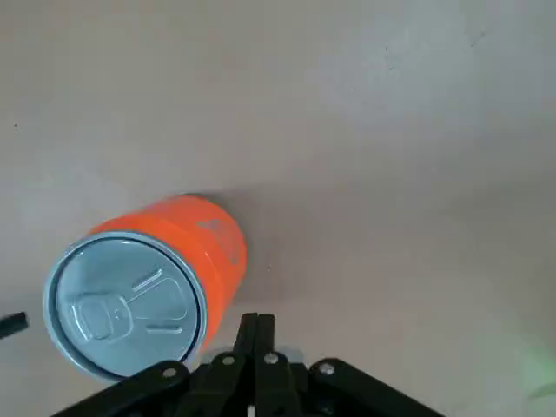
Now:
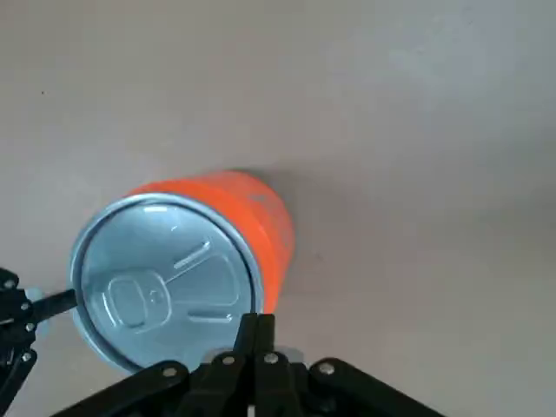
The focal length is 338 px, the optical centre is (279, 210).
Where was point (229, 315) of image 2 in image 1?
[180, 327]
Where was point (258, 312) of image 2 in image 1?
[203, 323]
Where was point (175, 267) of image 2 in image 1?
[134, 289]
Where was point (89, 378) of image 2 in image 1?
[66, 382]
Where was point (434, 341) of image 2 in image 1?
[371, 335]
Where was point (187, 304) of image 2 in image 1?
[145, 319]
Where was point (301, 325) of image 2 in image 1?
hidden
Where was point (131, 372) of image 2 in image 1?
[101, 376]
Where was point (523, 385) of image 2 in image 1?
[443, 367]
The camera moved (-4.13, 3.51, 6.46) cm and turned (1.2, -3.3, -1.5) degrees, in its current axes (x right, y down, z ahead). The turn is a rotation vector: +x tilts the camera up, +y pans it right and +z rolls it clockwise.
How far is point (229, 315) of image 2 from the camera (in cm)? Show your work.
In image 1: (180, 327)
Lens distortion: small
With the camera's turn undone = (180, 327) rotated by (-1.2, 3.3, 1.5) degrees = (197, 331)
Parallax in x = 197 - 229 = -32 px
Pixels from centre = 197 - 279 = -82 px
Depth = (focal length * move right - pixels from centre * move ahead) / parallax = (338 * (-4.13) - (-82) * 6.46) / (-32) = (-1395.94 - (-529.72)) / (-32) = -866.22 / (-32) = 27.1 cm
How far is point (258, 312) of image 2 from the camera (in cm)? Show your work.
In image 1: (203, 323)
Lens distortion: small
With the camera's turn undone = (203, 323) rotated by (-1.2, 3.3, 1.5) degrees = (220, 328)
Parallax in x = 220 - 258 = -38 px
Pixels from centre = 220 - 279 = -59 px
Depth = (focal length * move right - pixels from centre * move ahead) / parallax = (338 * (-4.13) - (-59) * 6.46) / (-38) = (-1395.94 - (-381.14)) / (-38) = -1014.8 / (-38) = 26.7 cm
